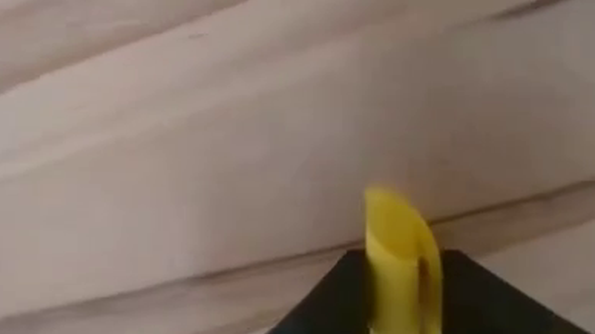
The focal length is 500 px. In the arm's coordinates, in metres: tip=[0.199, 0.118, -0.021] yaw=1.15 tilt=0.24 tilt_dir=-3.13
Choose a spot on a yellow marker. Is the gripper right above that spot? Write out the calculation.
Yellow marker: pixel (396, 271)
Going straight down, the gripper lands at: (408, 278)
Offset right in the image ≈ -0.002 m
Offset up in the image ≈ 0.005 m
Image right, in the arm's axes = (cos(yaw), sin(yaw)) = (cos(1.15), sin(1.15)) = (0.408, 0.913)
Image up, in the arm's axes = (-sin(yaw), cos(yaw)) = (-0.913, 0.408)
Move = offset right × image right + offset up × image up = -0.002 × (0.408, 0.913) + 0.005 × (-0.913, 0.408) = (-0.005, 0.000) m
New position = tip + move = (0.199, 0.118) + (-0.005, 0.000) = (0.194, 0.118) m
Distance to move = √((-0.005)² + 0.000²) = 0.005 m
Lined up (within 0.02 m)? 0.005 < 0.02, so yes
